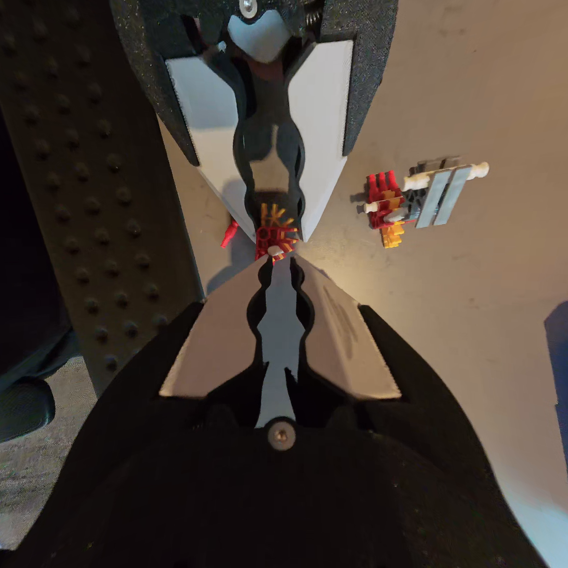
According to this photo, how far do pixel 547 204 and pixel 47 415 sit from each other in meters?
0.56

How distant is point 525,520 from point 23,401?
0.54 metres

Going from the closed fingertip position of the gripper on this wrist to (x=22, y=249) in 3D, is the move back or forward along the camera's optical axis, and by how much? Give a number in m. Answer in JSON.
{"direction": "forward", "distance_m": 0.042}

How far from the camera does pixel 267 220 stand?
156 mm

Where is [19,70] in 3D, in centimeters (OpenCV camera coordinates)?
(-16.9, -13.7, 15.3)

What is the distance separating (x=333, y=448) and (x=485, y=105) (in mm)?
222

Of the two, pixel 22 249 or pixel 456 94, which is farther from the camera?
pixel 22 249

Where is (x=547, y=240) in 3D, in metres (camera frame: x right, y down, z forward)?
(0.180, -0.029, 0.163)

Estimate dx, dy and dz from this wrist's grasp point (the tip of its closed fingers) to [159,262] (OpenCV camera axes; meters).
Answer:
(-0.086, 0.000, 0.010)

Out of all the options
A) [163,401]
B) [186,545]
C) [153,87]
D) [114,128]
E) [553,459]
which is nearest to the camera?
[186,545]

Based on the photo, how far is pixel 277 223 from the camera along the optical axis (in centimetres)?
15.3

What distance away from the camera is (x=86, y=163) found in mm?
157

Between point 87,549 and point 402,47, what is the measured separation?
253 millimetres

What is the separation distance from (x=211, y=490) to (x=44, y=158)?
0.730ft

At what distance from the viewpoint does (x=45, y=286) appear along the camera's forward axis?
218mm

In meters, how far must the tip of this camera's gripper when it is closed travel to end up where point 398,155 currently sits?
0.11

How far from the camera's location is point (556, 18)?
0.15 meters

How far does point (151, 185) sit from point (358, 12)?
139 millimetres

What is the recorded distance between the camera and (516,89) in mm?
154

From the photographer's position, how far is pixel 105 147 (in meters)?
0.15

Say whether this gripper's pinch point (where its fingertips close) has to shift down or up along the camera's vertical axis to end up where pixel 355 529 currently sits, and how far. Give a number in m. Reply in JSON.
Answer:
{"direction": "down", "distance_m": 0.056}

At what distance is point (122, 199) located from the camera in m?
0.16

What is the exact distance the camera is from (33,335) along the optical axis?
8.80 inches

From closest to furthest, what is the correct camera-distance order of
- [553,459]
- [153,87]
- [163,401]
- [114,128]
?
[163,401] → [153,87] → [114,128] → [553,459]

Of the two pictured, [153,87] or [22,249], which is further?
[22,249]

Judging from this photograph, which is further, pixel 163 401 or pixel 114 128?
pixel 114 128

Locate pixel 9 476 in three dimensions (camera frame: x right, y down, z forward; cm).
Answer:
(-124.0, 87.1, 107.8)
